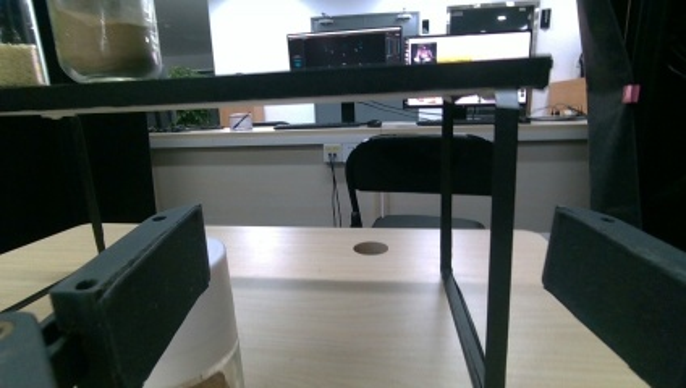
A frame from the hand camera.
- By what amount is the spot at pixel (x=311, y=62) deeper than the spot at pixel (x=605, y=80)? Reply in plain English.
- My estimate is 0.70m.
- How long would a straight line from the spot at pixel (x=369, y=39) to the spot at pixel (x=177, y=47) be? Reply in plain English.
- About 4.04m, straight-line.
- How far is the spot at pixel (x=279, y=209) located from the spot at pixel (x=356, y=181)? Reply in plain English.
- Somewhere around 0.78m.
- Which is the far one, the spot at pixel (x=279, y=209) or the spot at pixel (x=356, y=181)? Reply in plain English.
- The spot at pixel (x=279, y=209), I'd say.
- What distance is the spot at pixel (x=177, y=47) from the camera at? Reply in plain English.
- 4.80m, roughly.
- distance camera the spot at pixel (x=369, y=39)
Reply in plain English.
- Its depth is about 1.79m.
